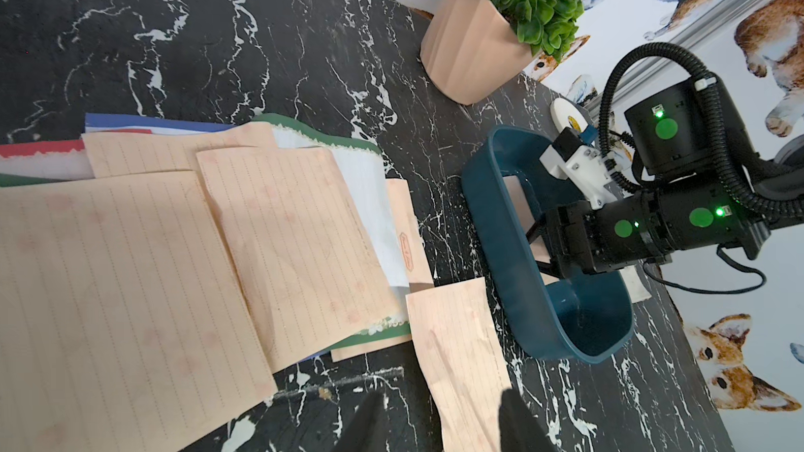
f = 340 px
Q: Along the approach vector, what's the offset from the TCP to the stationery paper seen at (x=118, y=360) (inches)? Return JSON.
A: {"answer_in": 2.0}
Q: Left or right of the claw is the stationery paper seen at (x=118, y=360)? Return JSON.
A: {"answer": "left"}
